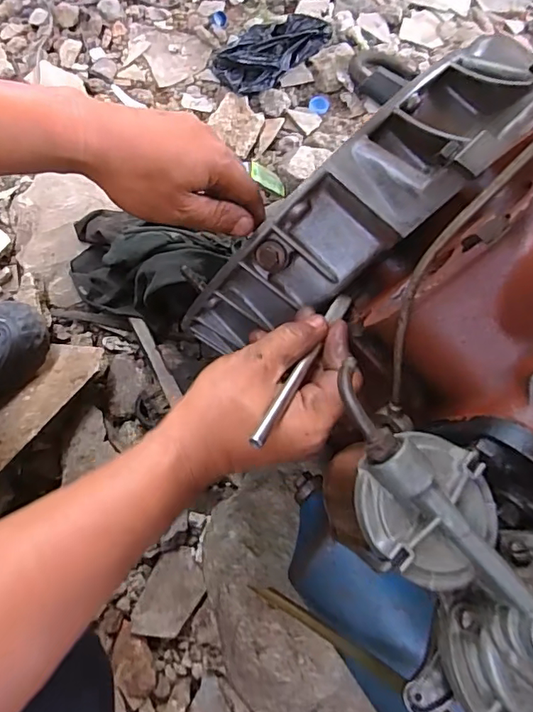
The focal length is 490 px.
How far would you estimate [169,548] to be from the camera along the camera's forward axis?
0.641 m

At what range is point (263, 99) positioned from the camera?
0.810 m

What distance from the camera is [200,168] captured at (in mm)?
274

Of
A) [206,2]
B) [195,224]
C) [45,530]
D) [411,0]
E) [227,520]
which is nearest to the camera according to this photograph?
[45,530]

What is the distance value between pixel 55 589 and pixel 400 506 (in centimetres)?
16.7

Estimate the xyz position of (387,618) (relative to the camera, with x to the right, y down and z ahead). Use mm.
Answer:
(65, 152, 363)

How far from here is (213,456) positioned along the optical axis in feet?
0.945

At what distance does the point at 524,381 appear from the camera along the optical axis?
10.40 inches

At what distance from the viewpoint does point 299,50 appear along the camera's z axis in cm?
77.6

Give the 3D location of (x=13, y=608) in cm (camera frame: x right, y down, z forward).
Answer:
(-12.4, 11.6, 24.4)

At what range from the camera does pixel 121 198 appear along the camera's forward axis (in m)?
0.273

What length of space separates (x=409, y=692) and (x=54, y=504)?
7.40 inches

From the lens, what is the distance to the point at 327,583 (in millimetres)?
381

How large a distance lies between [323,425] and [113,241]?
462 mm

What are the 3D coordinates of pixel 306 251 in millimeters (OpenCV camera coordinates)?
(24, -78, 349)

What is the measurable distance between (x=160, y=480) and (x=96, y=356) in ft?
1.257

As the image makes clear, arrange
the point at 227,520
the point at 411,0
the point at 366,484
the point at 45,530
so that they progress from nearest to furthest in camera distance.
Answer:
the point at 366,484, the point at 45,530, the point at 227,520, the point at 411,0

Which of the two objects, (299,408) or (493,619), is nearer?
(493,619)

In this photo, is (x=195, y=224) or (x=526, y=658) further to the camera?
(x=195, y=224)

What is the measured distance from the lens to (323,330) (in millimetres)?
327

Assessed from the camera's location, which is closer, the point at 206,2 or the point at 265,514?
the point at 265,514

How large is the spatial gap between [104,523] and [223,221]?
0.622 ft

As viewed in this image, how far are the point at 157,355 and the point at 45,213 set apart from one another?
0.941 ft
